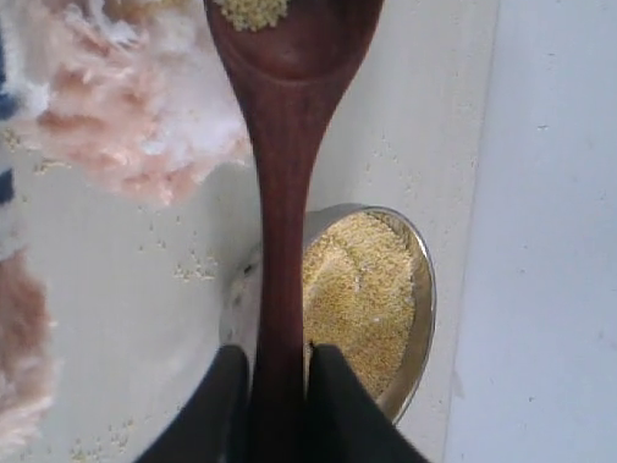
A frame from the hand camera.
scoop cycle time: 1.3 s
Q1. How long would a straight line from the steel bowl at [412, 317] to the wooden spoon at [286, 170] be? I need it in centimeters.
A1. 26.8

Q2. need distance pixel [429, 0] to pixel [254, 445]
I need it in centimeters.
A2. 37.9

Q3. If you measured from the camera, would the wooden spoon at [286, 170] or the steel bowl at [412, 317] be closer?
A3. wooden spoon

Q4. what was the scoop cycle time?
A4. 1.3 s

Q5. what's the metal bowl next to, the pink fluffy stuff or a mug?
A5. the pink fluffy stuff

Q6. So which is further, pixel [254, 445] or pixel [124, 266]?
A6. pixel [124, 266]

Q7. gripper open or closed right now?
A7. It's closed on the spoon handle.

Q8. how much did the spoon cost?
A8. Can't tell the price from a photo.

